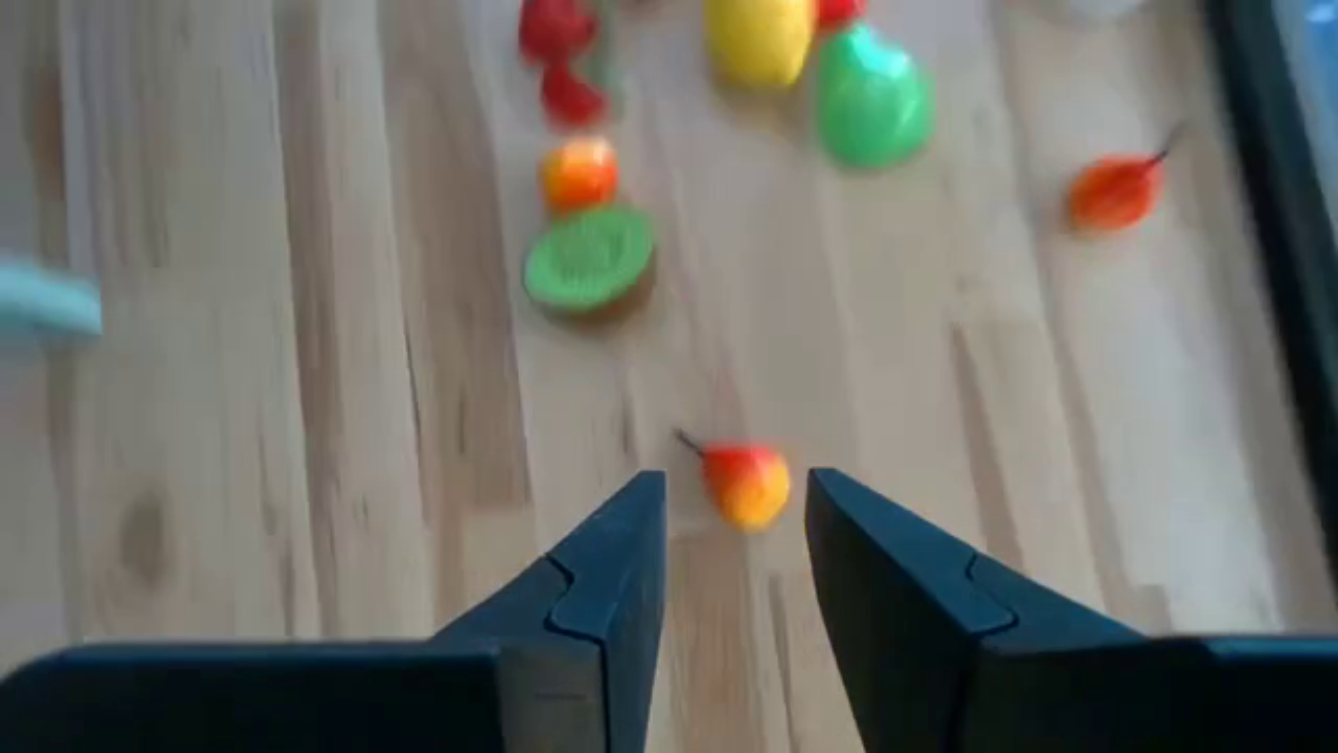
Could you estimate how far the orange ball at (x=578, y=174) is from the camera?
0.259 metres

Can you estimate how wide the orange ball at (x=578, y=174) actually is?
0.030 metres

